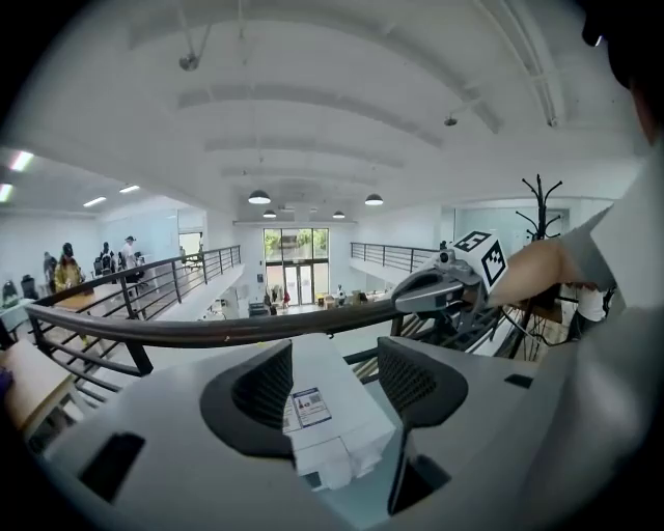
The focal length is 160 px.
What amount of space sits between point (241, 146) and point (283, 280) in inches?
248.73

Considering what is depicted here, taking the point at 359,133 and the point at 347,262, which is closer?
the point at 359,133

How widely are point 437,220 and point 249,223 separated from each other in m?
7.277

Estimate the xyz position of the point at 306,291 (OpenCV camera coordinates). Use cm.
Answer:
(-141.8, 148.0, 858.0)

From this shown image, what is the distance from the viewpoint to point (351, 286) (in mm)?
9188

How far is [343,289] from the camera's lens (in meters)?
9.117

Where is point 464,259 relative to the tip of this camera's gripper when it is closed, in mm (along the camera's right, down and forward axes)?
(206, -62, 101)

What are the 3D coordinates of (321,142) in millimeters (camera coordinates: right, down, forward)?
(-253, -2828, 3068)

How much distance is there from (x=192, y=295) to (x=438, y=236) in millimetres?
6726

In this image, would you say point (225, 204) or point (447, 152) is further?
point (225, 204)

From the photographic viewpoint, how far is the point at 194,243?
4.566 meters

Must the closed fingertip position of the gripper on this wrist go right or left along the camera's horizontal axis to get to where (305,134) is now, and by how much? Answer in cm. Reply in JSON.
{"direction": "left", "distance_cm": 57.6}

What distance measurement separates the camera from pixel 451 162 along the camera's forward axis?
3.065 meters

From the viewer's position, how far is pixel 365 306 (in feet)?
2.030

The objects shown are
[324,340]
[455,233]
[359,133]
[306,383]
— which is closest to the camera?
[306,383]

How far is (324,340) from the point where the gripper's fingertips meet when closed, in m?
0.334

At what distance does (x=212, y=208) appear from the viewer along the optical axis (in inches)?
156.97

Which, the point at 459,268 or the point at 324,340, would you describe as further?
the point at 324,340

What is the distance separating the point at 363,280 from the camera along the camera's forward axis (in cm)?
932.0

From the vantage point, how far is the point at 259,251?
23.803 feet

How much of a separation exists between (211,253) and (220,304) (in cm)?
335.4

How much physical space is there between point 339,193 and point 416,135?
3826 millimetres

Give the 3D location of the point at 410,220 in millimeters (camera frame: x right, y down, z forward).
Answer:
(2746, -1586, 5081)

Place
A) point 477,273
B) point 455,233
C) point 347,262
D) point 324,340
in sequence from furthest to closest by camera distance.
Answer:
point 347,262 → point 455,233 → point 324,340 → point 477,273

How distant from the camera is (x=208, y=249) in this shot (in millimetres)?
3975

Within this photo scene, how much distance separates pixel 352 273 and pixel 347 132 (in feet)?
23.560

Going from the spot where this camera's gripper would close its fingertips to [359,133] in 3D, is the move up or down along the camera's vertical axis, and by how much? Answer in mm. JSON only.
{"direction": "up", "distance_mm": 2890}
